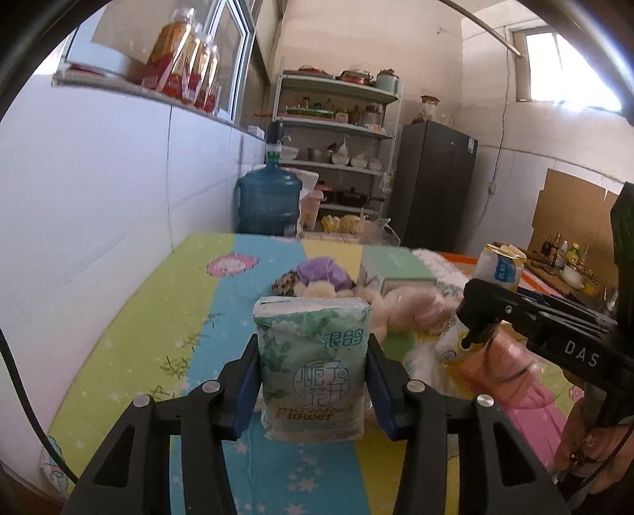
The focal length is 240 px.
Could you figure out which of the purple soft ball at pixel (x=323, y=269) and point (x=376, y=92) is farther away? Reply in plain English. As for the purple soft ball at pixel (x=323, y=269) and point (x=376, y=92), the farther away is point (x=376, y=92).
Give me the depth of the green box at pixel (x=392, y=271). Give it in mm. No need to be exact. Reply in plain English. In camera coordinates, the green box at pixel (x=392, y=271) has a depth of 243 millimeters.
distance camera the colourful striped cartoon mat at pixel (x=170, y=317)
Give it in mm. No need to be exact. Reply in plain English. From where the picture was taken, the colourful striped cartoon mat at pixel (x=170, y=317) is about 234 millimeters away.
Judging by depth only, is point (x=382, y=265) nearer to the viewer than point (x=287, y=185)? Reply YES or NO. YES
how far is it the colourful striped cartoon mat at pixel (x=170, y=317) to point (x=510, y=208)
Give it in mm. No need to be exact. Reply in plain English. distance from the colourful striped cartoon mat at pixel (x=170, y=317) to point (x=510, y=208) is roughly 2213 millimeters
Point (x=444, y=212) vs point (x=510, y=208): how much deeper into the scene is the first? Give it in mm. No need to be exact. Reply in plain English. In this image, point (x=444, y=212) is behind point (x=510, y=208) by roughly 403 millimeters.
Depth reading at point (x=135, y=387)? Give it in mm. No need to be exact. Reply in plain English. The depth of point (x=135, y=387) is 148 millimeters.
